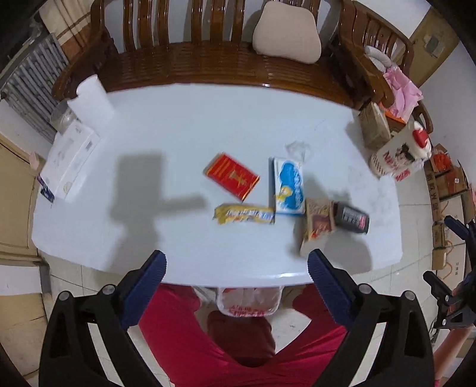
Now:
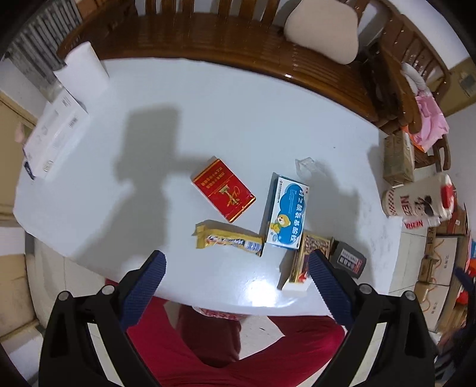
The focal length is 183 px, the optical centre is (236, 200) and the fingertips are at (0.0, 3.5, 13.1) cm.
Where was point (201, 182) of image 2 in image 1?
[213, 173]
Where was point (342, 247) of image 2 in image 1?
[343, 207]
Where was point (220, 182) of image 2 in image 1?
[228, 170]
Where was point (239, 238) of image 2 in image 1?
[253, 209]
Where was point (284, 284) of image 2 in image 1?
[300, 246]
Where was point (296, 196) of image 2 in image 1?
[292, 170]
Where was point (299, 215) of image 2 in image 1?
[298, 184]
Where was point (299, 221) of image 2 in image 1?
[299, 189]
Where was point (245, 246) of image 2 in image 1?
[260, 216]
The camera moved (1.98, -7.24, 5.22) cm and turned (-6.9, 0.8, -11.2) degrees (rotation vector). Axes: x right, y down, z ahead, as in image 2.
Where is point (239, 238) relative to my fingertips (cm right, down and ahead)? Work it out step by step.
In image 1: (253, 209)
Lens distortion: small
Without the rotation = (253, 209) rotated by (6.9, -0.8, 11.2) degrees = (251, 190)
Disparity in y = 190 − 238 = -48 px
Pixels from centre = 190 − 200 = -10 px
Depth = (focal length × move down − pixels from centre × move ahead) / disparity = (183 × (-7.24) − (-10) × 5.22) / (-48) = (-1324.92 − (-52.2)) / (-48) = -1272.72 / (-48) = 26.5 cm
Right of the camera ≈ 0.4 cm
Down from the camera ≈ 5.7 cm
Offset = (right, down, depth) − fingertips = (0.4, 5.7, 26.5) − (0.0, 3.5, 13.1) = (0.4, 2.2, 13.4) cm
Would closing now pinch that exact spot? no
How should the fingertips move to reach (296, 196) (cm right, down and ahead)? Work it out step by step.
In image 1: (292, 170)
Lens distortion: small
Without the rotation = (292, 170) rotated by (6.9, -0.8, 11.2) degrees = (298, 159)
Disparity in y = 159 − 196 = -37 px
Pixels from centre = 159 − 200 = -41 px
Depth = (focal length × move down − pixels from centre × move ahead) / disparity = (183 × (-7.24) − (-41) × 5.22) / (-37) = (-1324.92 − (-214.02)) / (-37) = -1110.9 / (-37) = 30.0 cm
Right of the camera ≈ 10.2 cm
Down from the camera ≈ -0.7 cm
Offset = (right, down, depth) − fingertips = (10.2, -0.7, 30.0) − (0.0, 3.5, 13.1) = (10.2, -4.2, 16.9) cm
Would closing now pinch that exact spot? no
